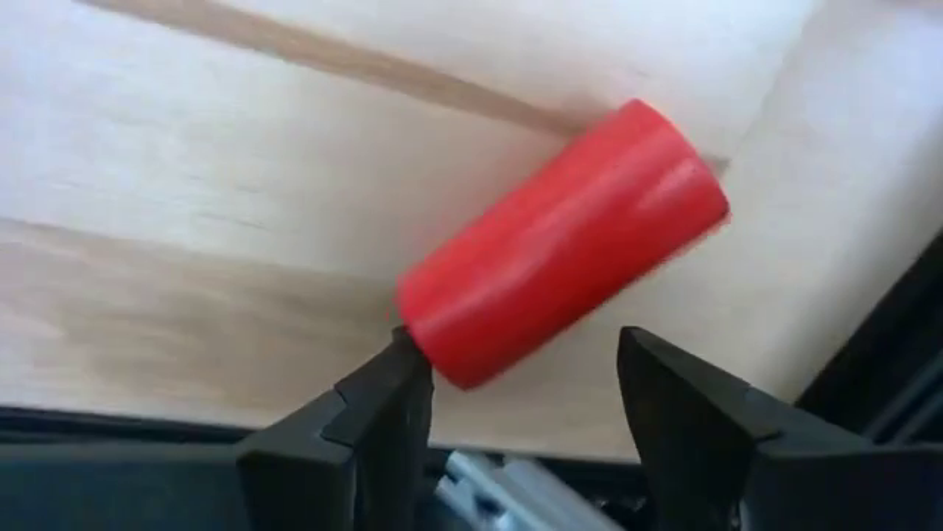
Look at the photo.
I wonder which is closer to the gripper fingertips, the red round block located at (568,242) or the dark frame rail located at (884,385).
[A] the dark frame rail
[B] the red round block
[B] the red round block
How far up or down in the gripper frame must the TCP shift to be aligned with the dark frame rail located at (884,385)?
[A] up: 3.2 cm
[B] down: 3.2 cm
[B] down: 3.2 cm
